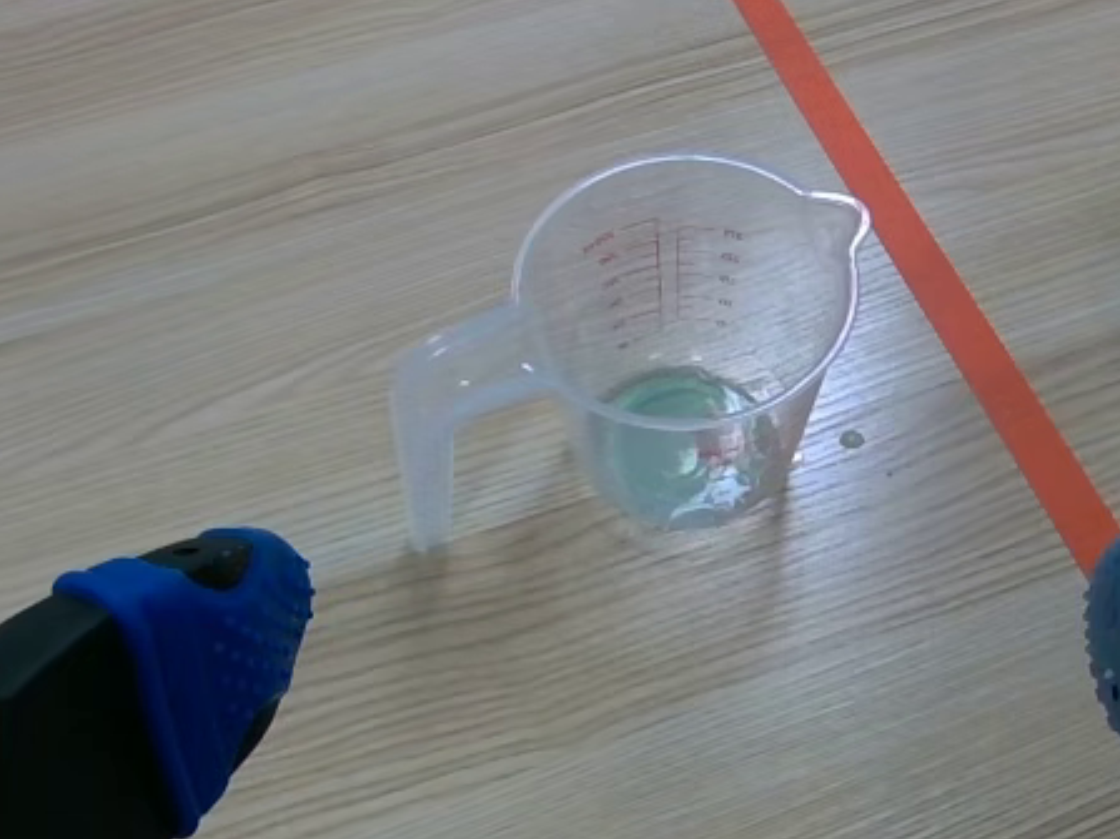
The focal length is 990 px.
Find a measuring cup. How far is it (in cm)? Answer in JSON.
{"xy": [677, 309], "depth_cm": 33.4}
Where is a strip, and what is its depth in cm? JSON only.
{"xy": [973, 344], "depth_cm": 35.6}
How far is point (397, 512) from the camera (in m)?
0.338
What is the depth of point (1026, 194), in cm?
38.4
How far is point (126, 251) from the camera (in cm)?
39.0
